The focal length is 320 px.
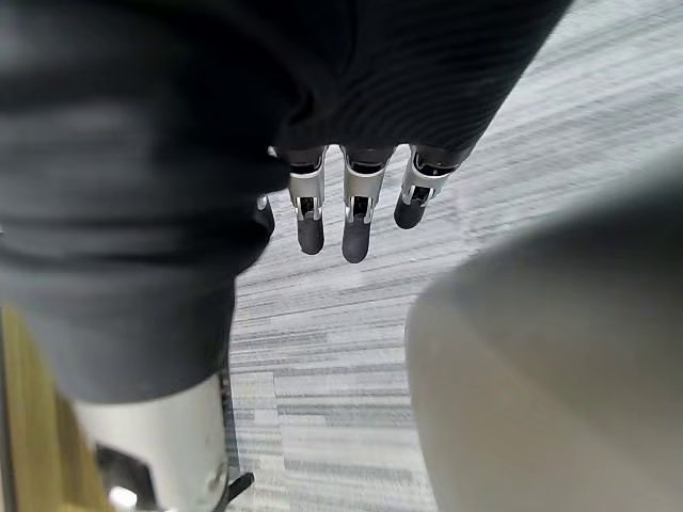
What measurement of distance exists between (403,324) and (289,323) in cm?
26.4

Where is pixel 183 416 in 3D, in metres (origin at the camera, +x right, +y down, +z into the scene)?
(-0.028, 0.028, 0.060)

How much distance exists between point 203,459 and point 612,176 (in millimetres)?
598

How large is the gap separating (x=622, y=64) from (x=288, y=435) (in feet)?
2.905

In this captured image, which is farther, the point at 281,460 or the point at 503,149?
the point at 281,460

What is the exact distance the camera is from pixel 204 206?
0.048 meters

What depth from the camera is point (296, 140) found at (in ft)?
0.216

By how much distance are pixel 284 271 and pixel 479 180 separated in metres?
0.437

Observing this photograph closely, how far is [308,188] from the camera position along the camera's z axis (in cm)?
13.6

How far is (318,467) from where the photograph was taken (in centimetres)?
68.6

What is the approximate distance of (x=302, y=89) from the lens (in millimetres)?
50

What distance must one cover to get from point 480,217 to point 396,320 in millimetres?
234

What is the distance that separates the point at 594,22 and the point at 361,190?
0.596 meters

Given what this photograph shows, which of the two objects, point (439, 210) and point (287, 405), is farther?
point (287, 405)

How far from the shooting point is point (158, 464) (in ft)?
0.199

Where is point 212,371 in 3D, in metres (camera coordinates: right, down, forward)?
(-0.024, 0.020, 0.064)

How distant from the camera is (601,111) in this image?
459 millimetres

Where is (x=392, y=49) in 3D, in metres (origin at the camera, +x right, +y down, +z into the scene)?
(0.009, -0.033, 0.048)

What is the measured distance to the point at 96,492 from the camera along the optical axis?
556 mm

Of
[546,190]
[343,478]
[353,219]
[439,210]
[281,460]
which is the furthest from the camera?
[281,460]

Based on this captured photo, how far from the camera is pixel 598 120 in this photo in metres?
0.461

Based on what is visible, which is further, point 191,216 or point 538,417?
point 538,417

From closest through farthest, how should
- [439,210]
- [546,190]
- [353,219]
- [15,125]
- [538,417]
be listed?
[15,125]
[353,219]
[538,417]
[546,190]
[439,210]
